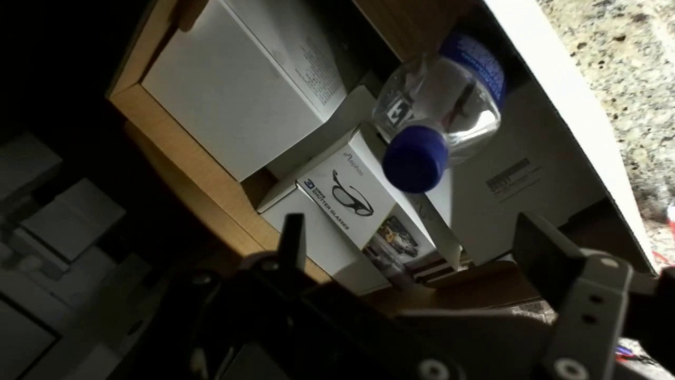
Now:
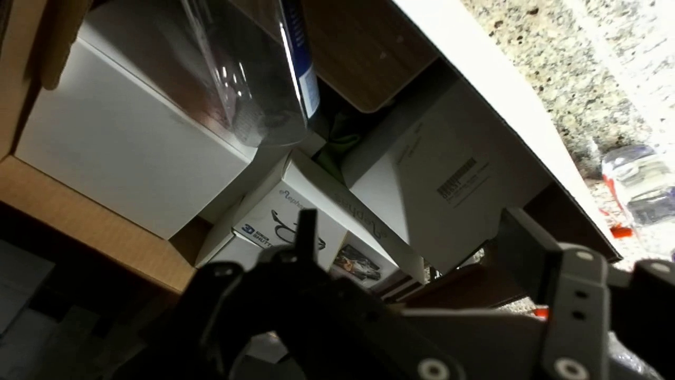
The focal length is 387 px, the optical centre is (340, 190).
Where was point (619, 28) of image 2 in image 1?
out of view
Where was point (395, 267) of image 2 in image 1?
[433, 247]
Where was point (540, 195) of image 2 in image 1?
[591, 207]
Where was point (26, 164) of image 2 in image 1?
[148, 93]
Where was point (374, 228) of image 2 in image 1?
[420, 208]
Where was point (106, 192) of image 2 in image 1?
[202, 128]
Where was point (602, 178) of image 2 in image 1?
[667, 222]
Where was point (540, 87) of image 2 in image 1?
[614, 115]
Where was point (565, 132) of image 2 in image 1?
[634, 166]
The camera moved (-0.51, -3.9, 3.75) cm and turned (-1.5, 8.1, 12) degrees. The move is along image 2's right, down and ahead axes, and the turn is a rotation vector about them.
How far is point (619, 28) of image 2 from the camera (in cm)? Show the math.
Same point in image 1: out of view, so can't triangulate
Depth by eye ~ 44.9 cm
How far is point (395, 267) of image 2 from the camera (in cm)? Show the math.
Same point in image 1: (433, 247)
Lens distortion: small
Corrected for the turn = (433, 247) rotated by (1.5, -8.1, -12) degrees = (385, 221)
Shift in y = 221 - 267 = -46 px
Pixels from centre = 221 - 190 = 31 px
Depth = (focal length * move down - pixels from centre * move ahead) / shift = (387 * (-3.9) - 31 * 3.75) / (-46) = (-1509.3 - 116.25) / (-46) = -1625.55 / (-46) = 35.3 cm
